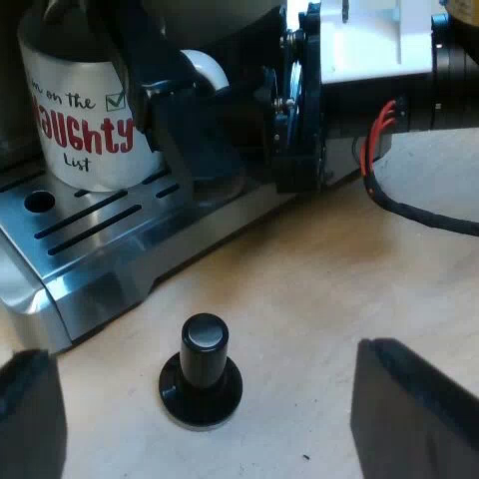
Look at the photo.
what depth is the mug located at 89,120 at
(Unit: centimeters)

33.6 centimeters

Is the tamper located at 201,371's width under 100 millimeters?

Yes

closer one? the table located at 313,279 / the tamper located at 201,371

The tamper

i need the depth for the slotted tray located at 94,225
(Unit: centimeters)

36.6 centimeters

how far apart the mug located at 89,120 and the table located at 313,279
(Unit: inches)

7.3 inches

